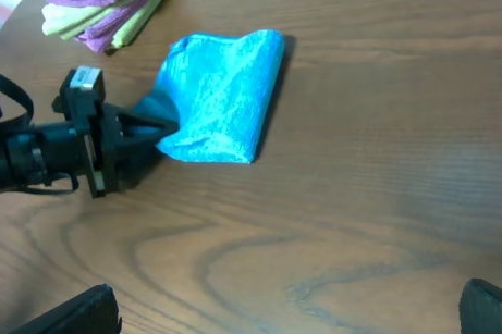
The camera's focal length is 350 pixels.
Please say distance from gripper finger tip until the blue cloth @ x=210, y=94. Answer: 0.313 meters.
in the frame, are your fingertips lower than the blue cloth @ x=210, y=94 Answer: Yes.
